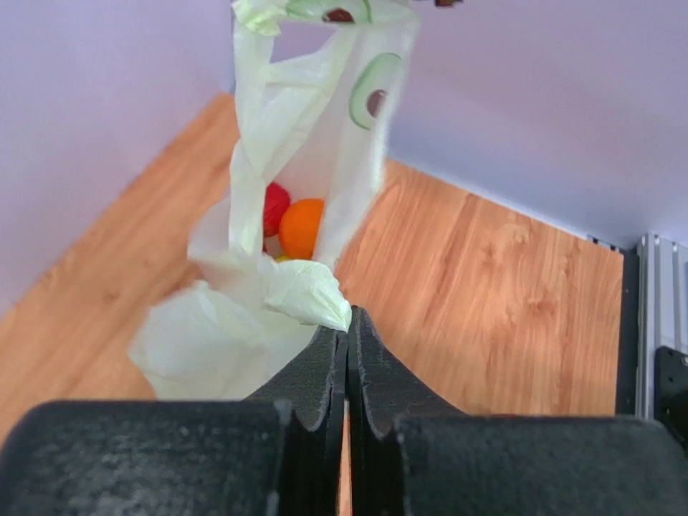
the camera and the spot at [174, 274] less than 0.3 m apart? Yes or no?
no
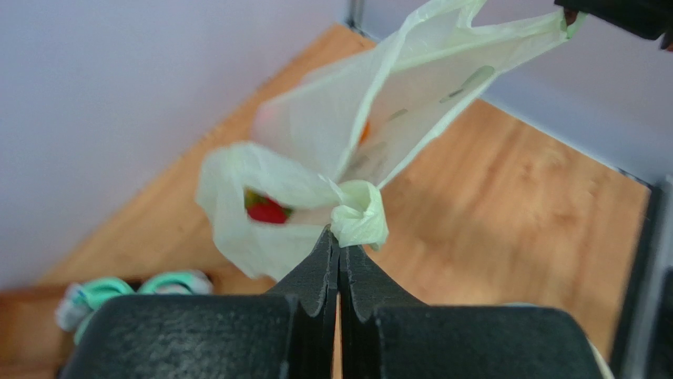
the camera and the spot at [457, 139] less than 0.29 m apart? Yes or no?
no
